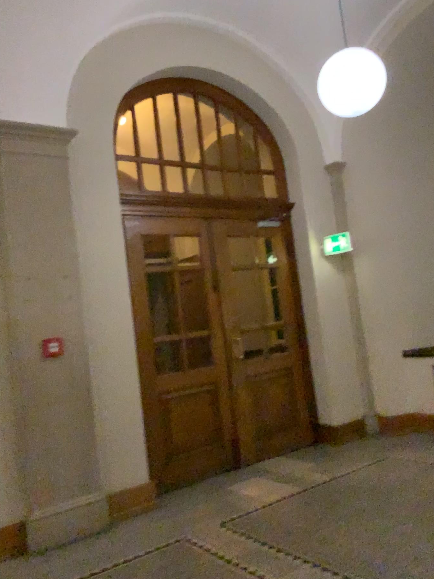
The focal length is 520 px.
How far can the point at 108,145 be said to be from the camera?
472 centimetres

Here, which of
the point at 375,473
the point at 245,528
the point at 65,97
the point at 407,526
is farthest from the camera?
the point at 375,473

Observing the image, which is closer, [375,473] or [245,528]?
[245,528]

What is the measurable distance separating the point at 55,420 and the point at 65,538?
0.86 meters

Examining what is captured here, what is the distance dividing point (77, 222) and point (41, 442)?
182cm

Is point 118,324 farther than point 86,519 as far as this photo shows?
Yes

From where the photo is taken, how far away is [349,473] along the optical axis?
190 inches

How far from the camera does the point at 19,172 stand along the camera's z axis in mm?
4080

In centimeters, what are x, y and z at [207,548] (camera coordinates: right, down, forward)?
(-7, 176, 356)

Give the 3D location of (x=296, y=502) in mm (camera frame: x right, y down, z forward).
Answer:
(640, 1717, 4225)

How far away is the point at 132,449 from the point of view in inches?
178

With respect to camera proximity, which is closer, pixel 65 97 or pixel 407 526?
pixel 407 526

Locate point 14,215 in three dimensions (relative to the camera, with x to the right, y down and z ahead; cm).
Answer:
(-159, -58, 402)

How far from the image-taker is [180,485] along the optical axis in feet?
16.4

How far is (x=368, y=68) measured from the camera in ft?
12.2

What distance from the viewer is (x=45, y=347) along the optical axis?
4044 millimetres

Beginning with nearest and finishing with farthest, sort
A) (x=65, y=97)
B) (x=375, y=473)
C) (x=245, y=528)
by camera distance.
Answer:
1. (x=245, y=528)
2. (x=65, y=97)
3. (x=375, y=473)

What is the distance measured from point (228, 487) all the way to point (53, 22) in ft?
14.0

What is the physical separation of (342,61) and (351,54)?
120 millimetres

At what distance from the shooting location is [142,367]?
493 centimetres

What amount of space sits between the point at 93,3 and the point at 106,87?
712mm

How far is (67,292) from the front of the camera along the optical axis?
423 cm

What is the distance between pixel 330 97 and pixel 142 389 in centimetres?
301
